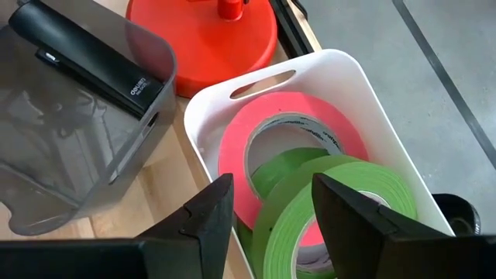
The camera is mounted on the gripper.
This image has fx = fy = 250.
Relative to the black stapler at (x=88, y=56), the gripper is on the right.
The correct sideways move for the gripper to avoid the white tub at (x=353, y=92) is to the left.
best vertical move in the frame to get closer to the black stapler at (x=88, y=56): up
